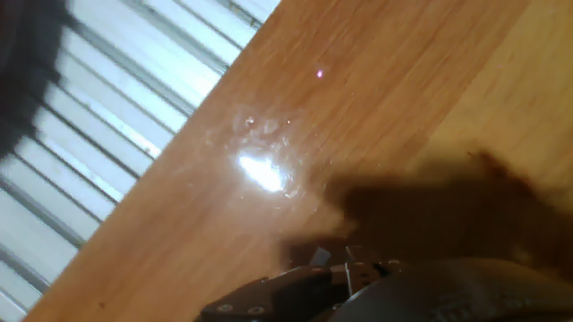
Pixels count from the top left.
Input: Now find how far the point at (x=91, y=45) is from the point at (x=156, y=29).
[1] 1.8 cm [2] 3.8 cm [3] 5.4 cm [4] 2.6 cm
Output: 3
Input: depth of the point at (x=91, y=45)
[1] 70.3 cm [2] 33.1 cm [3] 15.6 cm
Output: 2
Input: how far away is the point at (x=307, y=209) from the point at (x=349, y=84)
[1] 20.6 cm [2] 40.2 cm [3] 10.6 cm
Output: 3
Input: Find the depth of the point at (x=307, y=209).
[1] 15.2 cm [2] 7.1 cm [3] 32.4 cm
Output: 3
